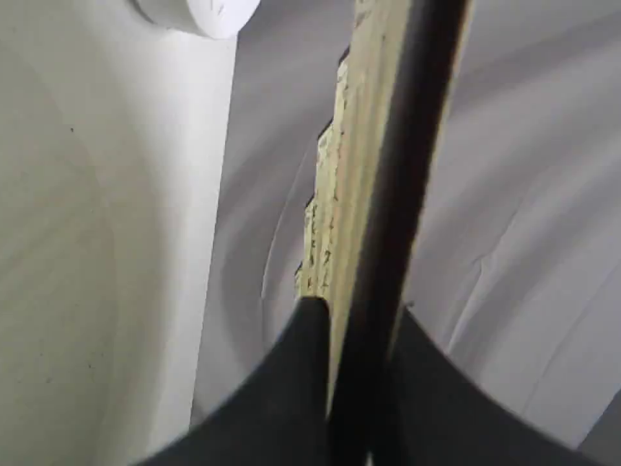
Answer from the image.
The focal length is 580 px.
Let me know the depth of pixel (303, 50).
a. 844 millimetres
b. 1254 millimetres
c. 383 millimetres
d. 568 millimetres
b
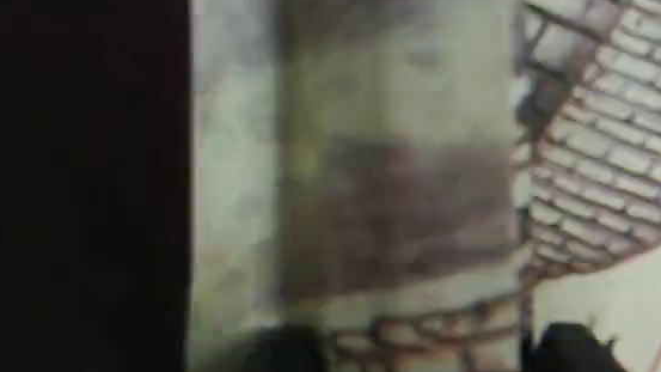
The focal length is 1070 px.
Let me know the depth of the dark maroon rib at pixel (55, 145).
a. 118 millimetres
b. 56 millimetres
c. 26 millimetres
a
